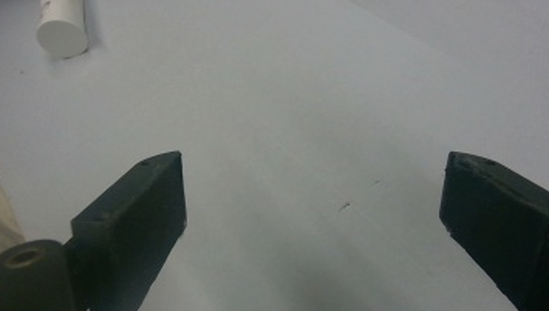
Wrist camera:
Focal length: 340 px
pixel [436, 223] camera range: 5.5 inches.
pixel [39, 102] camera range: 8.1 inches.
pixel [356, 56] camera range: 7.5 inches.
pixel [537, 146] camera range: 5.9 inches.
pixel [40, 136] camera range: 7.6 inches.
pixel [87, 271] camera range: 2.6 inches.
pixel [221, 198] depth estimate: 6.3 inches.
